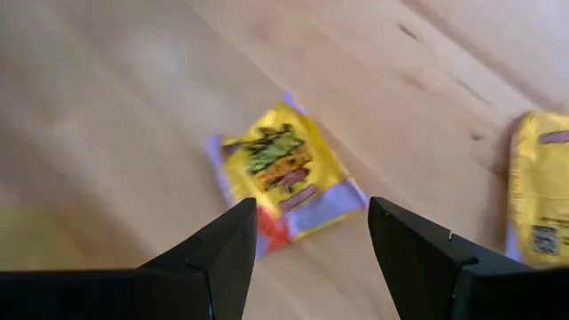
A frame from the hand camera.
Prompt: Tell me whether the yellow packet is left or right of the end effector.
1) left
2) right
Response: 1

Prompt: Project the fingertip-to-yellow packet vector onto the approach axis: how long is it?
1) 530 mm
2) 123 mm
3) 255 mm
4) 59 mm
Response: 4

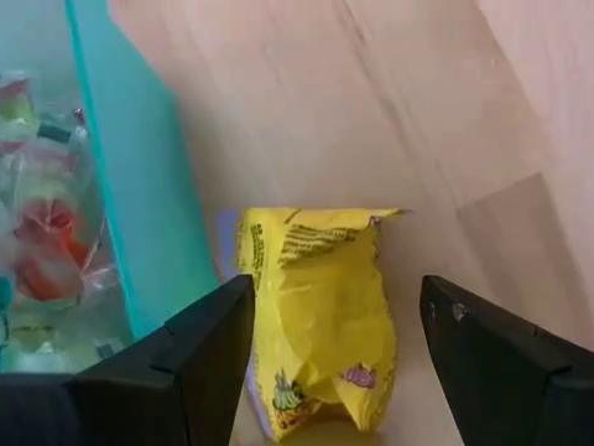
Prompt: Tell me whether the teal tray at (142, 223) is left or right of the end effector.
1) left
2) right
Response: 1

